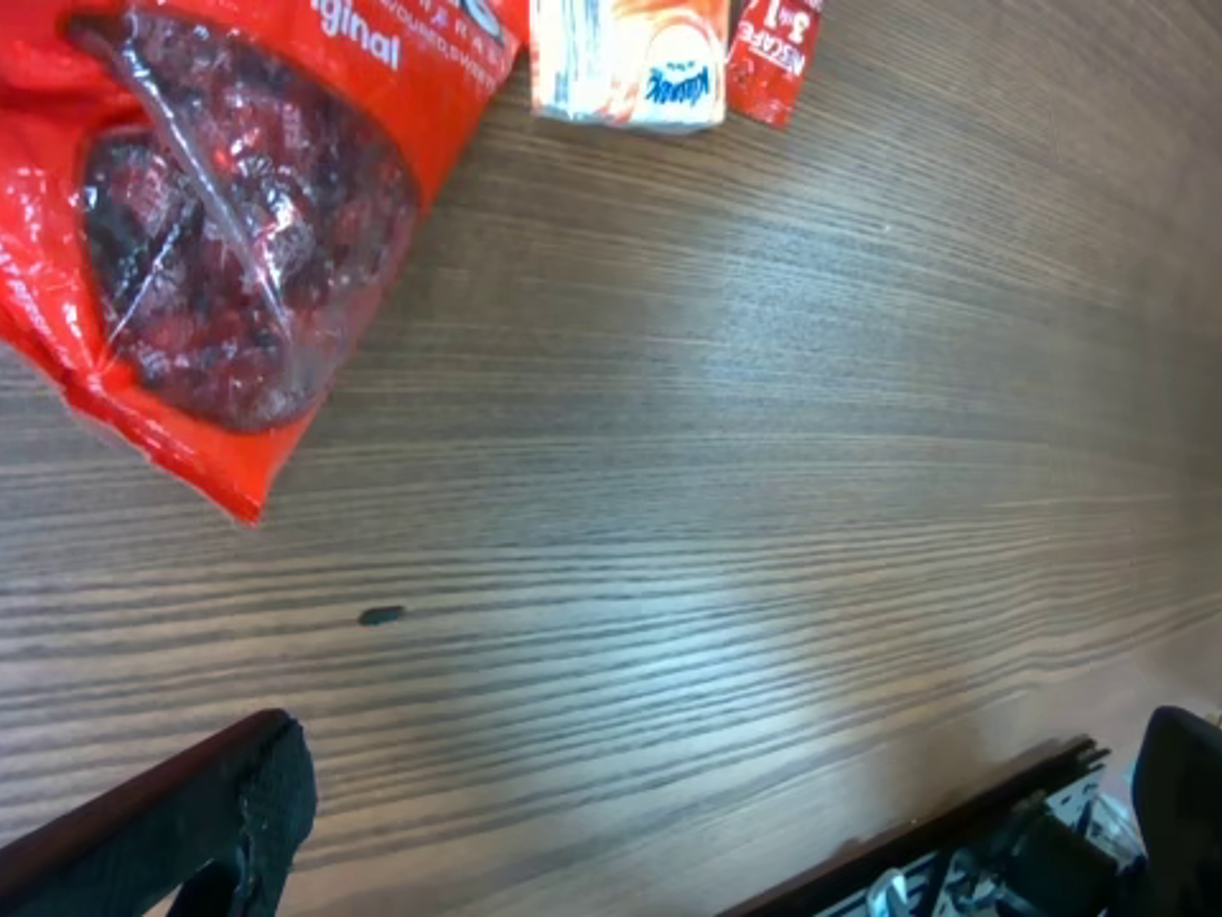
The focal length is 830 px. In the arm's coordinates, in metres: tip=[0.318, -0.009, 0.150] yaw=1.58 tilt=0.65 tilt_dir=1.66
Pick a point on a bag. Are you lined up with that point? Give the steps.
Bag: at (182, 156)
Going straight down, the gripper lands at: (340, 384)
Error right in the image ≈ -0.028 m
Error up in the image ≈ 0.060 m
Image right, in the arm's axes = (cos(yaw), sin(yaw)) = (cos(1.58), sin(1.58)) = (-0.009, 1.000)
Image up, in the arm's axes = (-sin(yaw), cos(yaw)) = (-1.000, -0.009)
Move = error right × image right + error up × image up = -0.028 × (-0.009, 1.000) + 0.060 × (-1.000, -0.009) = (-0.060, -0.029) m
Goal = tip + move = (0.318, -0.009) + (-0.060, -0.029) = (0.258, -0.038) m
Distance to move = √((-0.060)² + (-0.029)²) = 0.067 m
Lined up (within 0.02 m)? 0.067 ≥ 0.02, so no
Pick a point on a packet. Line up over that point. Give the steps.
Packet: at (625, 52)
Going straight down, the gripper lands at: (340, 384)
Error right in the image ≈ 0.070 m
Error up in the image ≈ 0.080 m
Image right, in the arm's axes = (cos(yaw), sin(yaw)) = (cos(1.58), sin(1.58)) = (-0.009, 1.000)
Image up, in the arm's axes = (-sin(yaw), cos(yaw)) = (-1.000, -0.009)
Move = error right × image right + error up × image up = 0.070 × (-0.009, 1.000) + 0.080 × (-1.000, -0.009) = (-0.081, 0.069) m
Goal = tip + move = (0.318, -0.009) + (-0.081, 0.069) = (0.237, 0.060) m
Distance to move = √((-0.081)² + 0.069²) = 0.106 m
Lined up already (within 0.02 m)? 0.106 ≥ 0.02, so no
